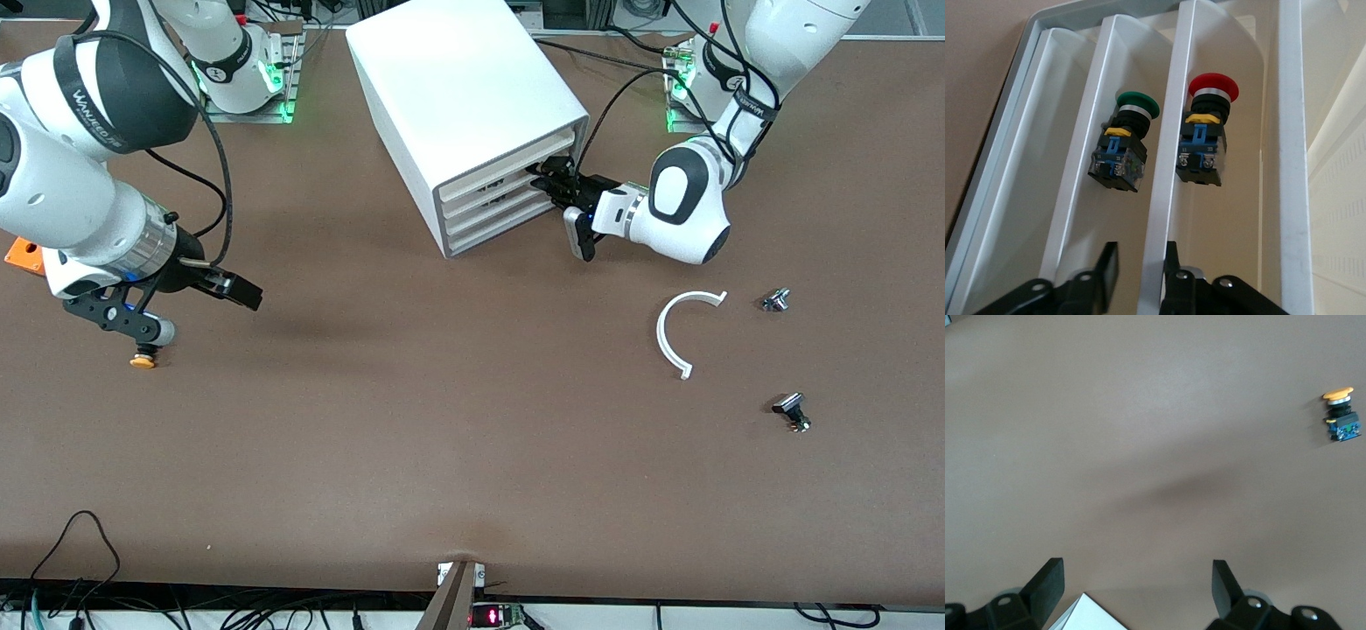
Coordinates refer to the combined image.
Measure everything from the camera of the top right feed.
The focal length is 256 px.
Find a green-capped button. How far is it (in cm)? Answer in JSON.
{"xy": [1130, 140], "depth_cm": 19.0}
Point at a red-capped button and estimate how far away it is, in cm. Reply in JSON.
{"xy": [1205, 131], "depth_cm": 16.5}
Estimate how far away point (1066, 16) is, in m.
0.220
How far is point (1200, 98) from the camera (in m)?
0.177
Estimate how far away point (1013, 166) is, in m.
0.198
